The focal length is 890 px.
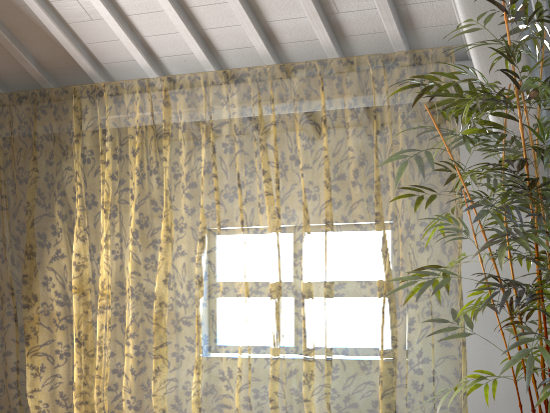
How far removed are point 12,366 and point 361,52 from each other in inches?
495

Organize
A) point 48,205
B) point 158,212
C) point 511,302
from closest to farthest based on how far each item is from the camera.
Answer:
point 511,302 → point 158,212 → point 48,205

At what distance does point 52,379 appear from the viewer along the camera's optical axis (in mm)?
15786

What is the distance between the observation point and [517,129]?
491 cm

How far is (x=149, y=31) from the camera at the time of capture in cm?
566

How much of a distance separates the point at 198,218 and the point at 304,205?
483cm

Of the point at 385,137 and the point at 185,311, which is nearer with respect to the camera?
the point at 385,137

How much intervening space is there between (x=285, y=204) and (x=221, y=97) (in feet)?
6.78

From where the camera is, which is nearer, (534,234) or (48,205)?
(534,234)

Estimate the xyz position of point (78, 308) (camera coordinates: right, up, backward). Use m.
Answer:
(-5.18, -2.69, -23.84)

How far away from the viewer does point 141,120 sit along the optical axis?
1511 cm

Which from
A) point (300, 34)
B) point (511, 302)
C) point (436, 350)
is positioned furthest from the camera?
point (436, 350)

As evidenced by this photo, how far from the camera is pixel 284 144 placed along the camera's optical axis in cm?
1411

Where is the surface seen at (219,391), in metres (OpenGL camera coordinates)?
(-0.87, -2.91, -14.09)

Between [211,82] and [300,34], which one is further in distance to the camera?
[211,82]

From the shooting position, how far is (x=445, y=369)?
12.1m

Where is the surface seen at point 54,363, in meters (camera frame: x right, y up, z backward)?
(-3.85, -2.74, -15.84)

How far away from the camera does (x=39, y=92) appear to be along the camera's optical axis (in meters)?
15.7

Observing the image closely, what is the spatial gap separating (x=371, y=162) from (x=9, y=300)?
7.20 m

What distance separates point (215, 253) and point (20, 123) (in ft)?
15.2

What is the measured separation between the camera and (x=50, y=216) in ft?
53.5

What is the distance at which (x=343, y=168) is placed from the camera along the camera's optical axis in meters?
13.4

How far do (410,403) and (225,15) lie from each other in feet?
26.1
